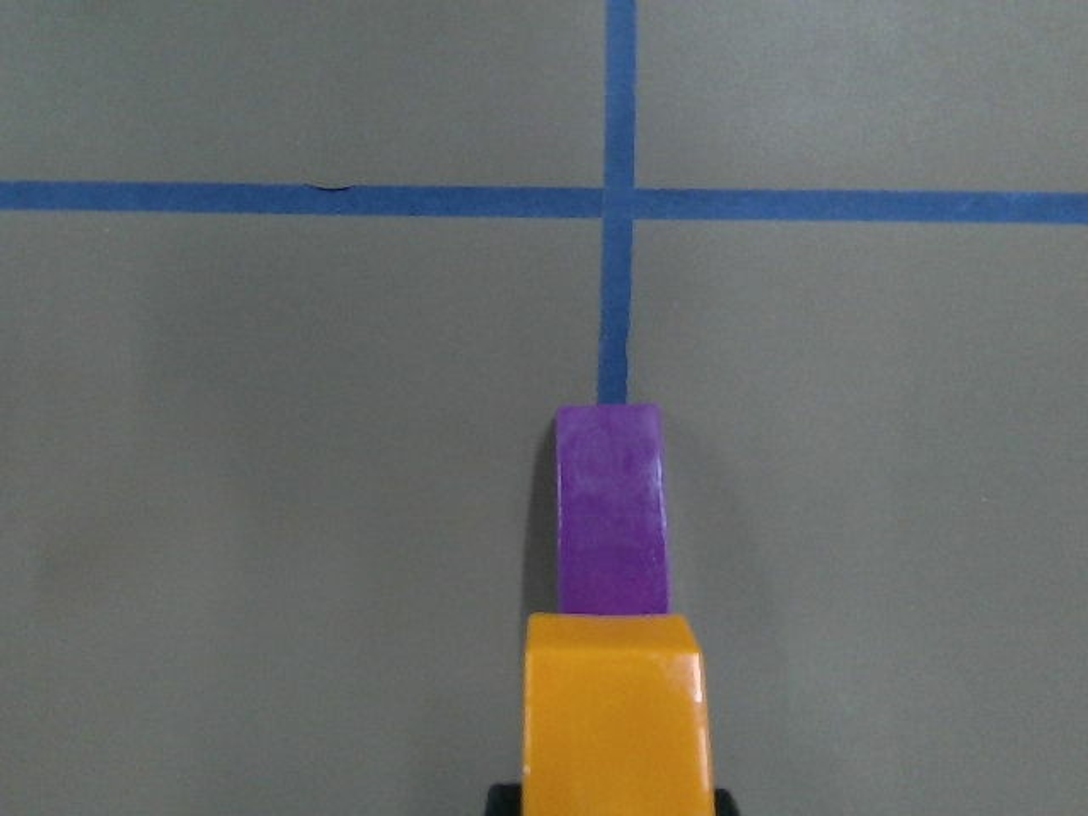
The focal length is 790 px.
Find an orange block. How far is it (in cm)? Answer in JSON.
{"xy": [617, 735], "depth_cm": 14.0}
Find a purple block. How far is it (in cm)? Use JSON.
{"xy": [614, 560], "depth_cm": 22.1}
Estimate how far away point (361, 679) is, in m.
0.260
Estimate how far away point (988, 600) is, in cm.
24.8
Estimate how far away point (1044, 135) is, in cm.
24.8
